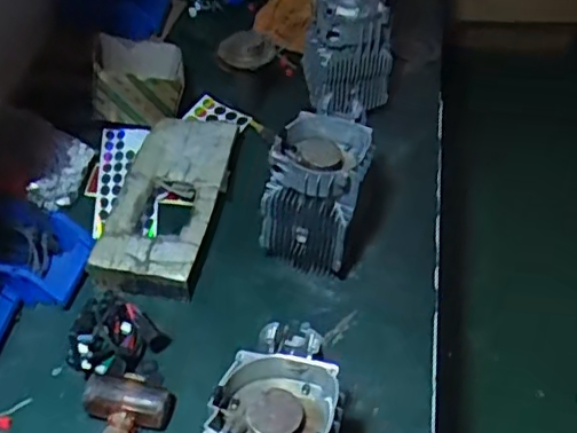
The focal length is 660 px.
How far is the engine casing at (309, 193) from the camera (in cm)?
91.5
